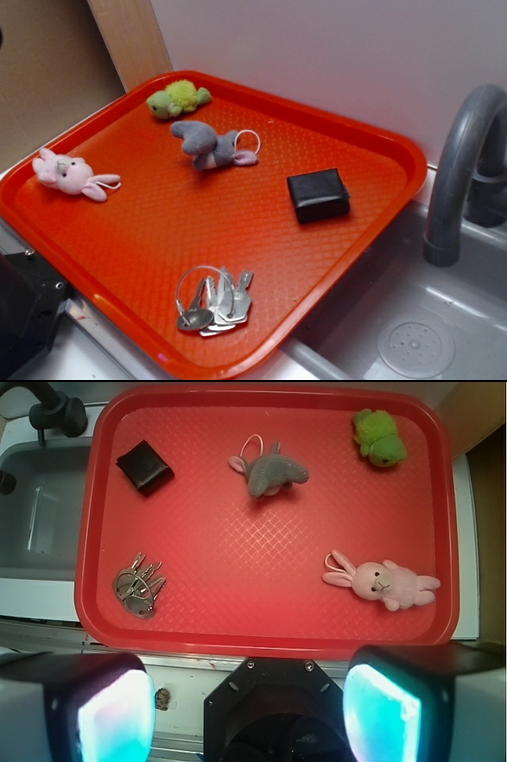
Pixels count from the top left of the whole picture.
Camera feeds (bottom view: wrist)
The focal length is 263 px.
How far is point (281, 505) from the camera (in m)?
0.296
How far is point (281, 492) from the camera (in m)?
0.297
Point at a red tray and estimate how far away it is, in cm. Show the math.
Location: (261, 620)
Opposite edges: (83, 514), (455, 528)
Size in pixels = sqrt((455 - 83)^2 + (528 - 514)^2) = 372 px
True size: about 42.3 cm
Distance = focal length * true size / size in pixels = 263 * 42.3 / 372 = 29.9 cm
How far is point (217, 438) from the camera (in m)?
0.304
